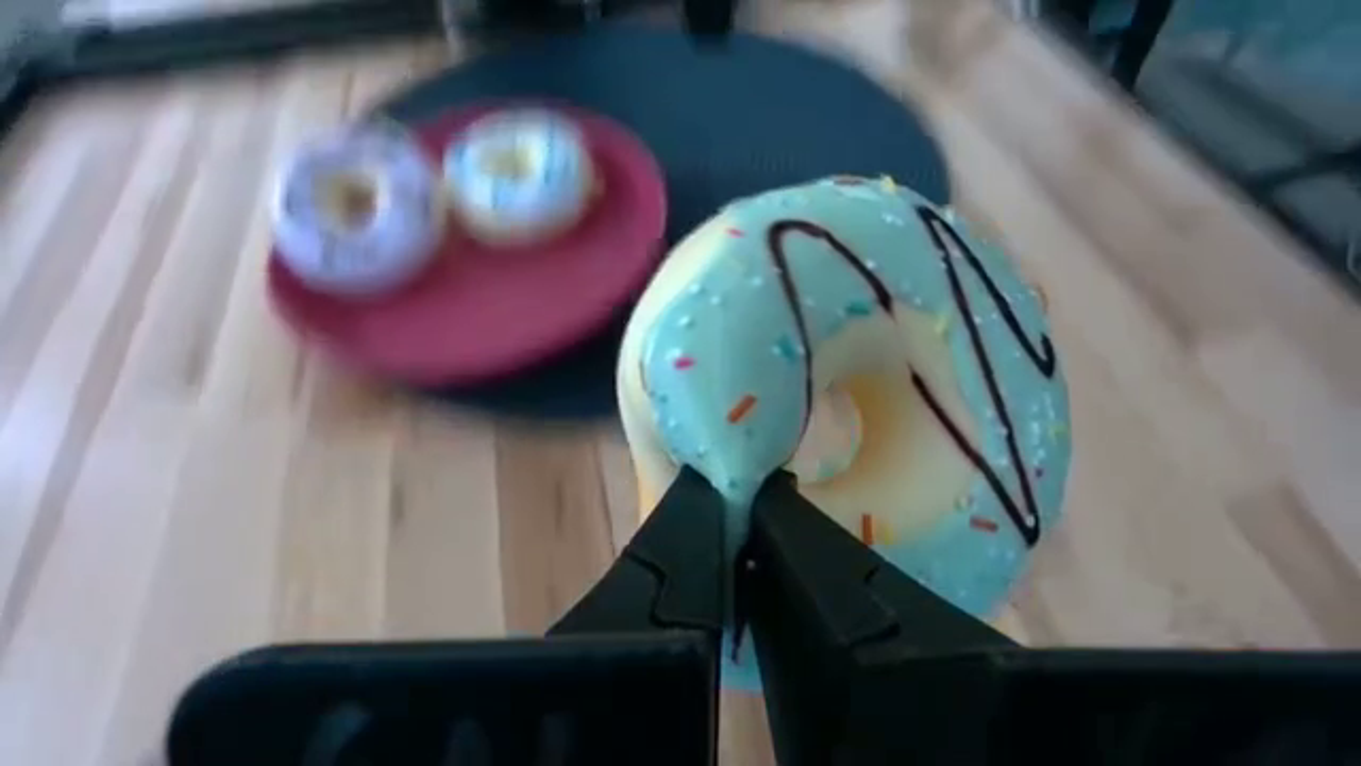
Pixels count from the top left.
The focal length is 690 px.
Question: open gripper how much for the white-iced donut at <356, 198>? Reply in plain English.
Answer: Probably around 74 mm.

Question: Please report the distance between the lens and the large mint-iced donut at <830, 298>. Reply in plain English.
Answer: Estimated at 114 mm.

